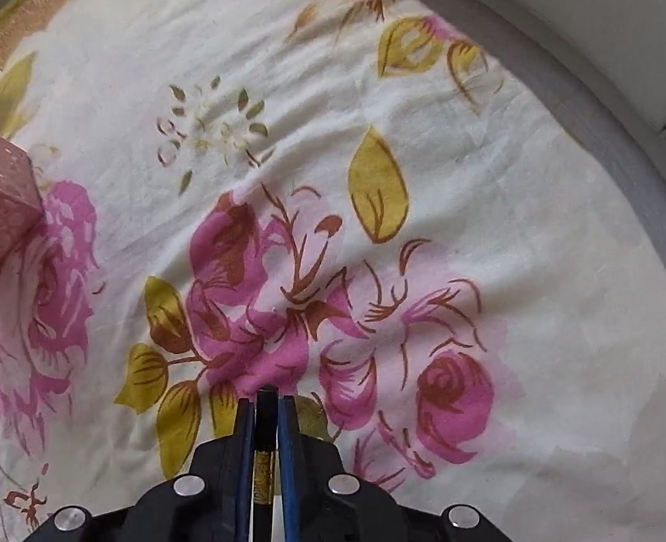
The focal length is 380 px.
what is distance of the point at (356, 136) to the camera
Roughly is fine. Approx. 0.16 meters
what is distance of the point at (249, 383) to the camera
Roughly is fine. Approx. 0.14 meters
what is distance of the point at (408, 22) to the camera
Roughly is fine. Approx. 0.17 meters
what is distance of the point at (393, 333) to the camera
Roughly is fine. Approx. 0.14 meters
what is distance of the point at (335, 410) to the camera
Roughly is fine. Approx. 0.13 meters
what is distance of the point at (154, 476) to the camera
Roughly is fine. Approx. 0.13 meters
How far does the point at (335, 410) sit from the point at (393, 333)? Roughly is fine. Approx. 0.03 meters
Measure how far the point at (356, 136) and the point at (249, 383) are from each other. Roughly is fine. Approx. 0.11 meters
